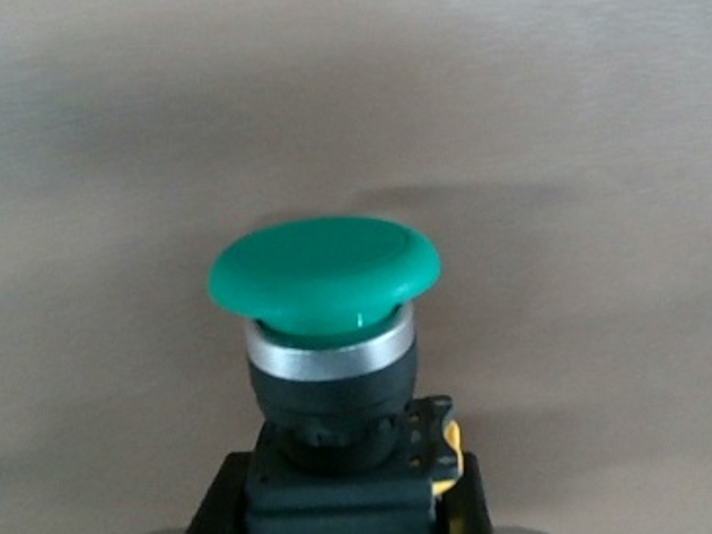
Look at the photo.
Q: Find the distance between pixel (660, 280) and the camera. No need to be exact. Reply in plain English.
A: That's 16 cm.
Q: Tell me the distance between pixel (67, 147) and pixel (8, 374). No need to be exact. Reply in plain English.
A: Roughly 6 cm in a straight line.
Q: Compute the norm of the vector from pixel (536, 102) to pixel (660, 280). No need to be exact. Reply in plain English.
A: That's roughly 5 cm.
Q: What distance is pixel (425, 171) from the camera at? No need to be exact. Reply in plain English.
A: Looks like 16 cm.
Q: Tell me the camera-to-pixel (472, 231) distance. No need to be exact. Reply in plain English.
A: Pixel (472, 231) sits about 16 cm away.
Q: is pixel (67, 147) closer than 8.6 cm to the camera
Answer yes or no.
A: No
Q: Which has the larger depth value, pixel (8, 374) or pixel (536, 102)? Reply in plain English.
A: It's pixel (8, 374).
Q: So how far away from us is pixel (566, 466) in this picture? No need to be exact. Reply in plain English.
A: Depth: 18 cm.
